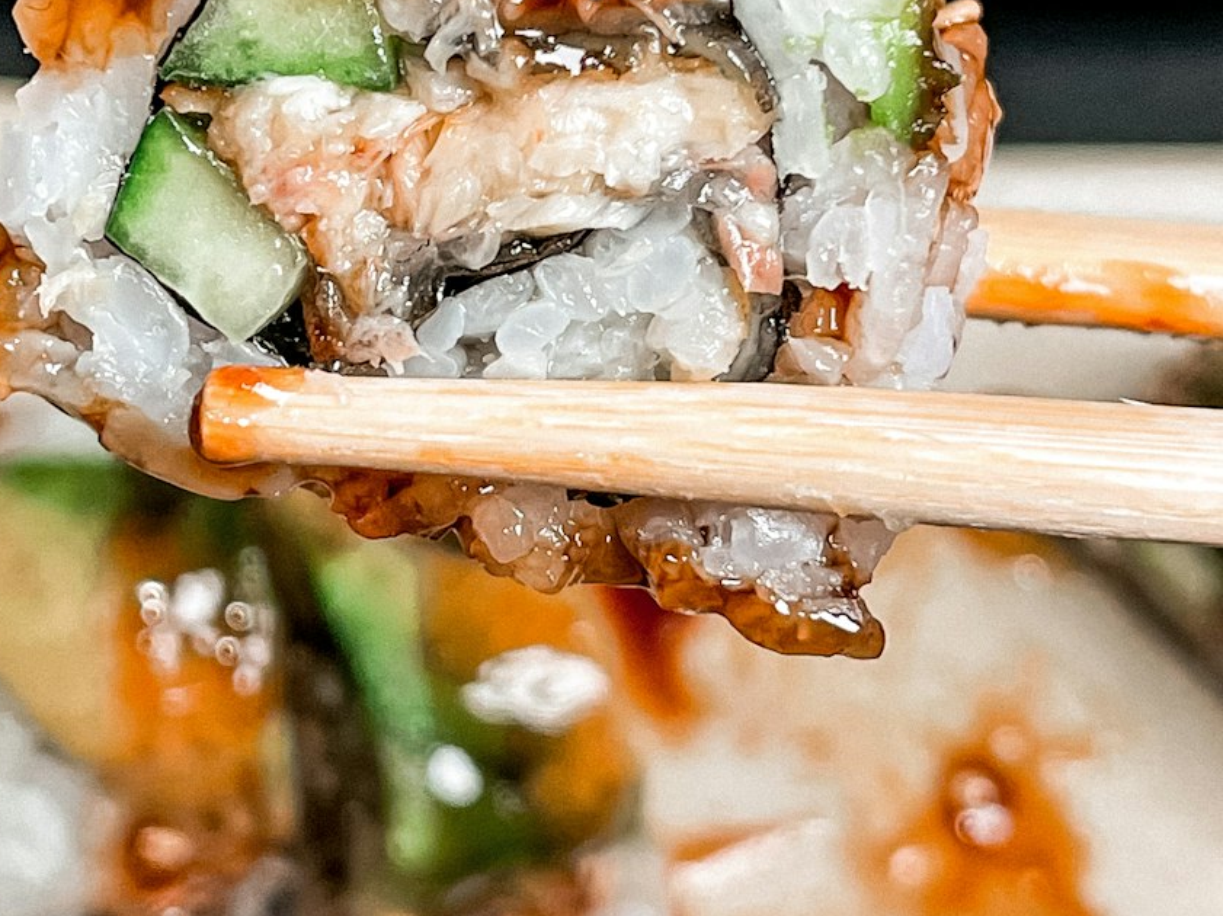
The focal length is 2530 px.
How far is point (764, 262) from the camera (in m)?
0.11
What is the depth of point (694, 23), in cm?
11.2
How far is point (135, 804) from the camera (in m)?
0.15
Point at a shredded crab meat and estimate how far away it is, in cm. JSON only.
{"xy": [482, 157], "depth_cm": 11.1}
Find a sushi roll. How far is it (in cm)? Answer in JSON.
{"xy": [496, 93], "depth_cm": 11.2}
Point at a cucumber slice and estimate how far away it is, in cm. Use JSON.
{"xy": [204, 231], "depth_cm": 11.4}
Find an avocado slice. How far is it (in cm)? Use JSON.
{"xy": [412, 713], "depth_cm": 15.2}
